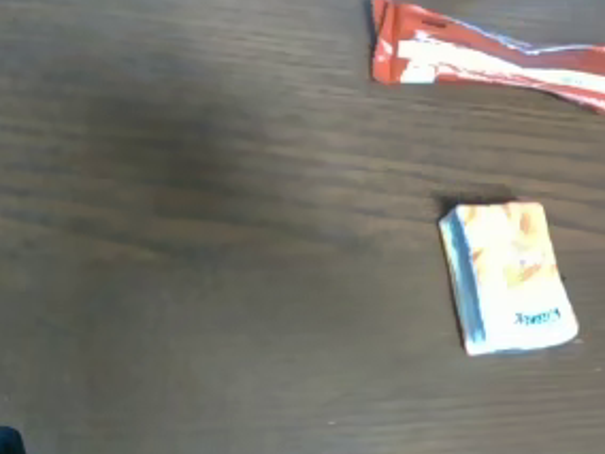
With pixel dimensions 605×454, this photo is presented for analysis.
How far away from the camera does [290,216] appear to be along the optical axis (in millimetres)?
353

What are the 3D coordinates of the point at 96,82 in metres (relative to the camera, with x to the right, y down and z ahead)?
(-0.103, -0.073, 0.358)

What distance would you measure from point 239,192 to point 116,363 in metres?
0.101

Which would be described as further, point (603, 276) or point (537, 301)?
point (603, 276)

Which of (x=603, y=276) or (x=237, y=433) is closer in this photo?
(x=237, y=433)

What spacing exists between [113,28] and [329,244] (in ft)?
0.525

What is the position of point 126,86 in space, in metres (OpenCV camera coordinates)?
(-0.089, -0.072, 0.360)

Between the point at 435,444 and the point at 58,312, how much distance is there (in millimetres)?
183

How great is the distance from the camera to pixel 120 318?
31.8 cm

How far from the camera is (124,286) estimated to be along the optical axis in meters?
0.324

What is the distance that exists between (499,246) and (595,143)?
5.11 inches

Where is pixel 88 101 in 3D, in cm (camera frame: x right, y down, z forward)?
(-10.6, -6.3, 35.3)

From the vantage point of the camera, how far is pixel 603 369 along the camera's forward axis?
35.9 centimetres

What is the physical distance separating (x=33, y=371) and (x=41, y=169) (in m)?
0.094

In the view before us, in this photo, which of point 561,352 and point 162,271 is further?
point 561,352

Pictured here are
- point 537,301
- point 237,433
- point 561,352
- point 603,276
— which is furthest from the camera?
point 603,276

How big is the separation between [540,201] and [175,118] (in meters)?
0.208

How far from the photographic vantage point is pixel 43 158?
0.338m

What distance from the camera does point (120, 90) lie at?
0.358m

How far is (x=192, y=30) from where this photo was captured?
38.1cm

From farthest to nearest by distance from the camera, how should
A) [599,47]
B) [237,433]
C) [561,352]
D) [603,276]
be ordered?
1. [599,47]
2. [603,276]
3. [561,352]
4. [237,433]

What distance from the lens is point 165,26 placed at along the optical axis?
0.378 meters

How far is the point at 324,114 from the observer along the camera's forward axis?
38.0 centimetres
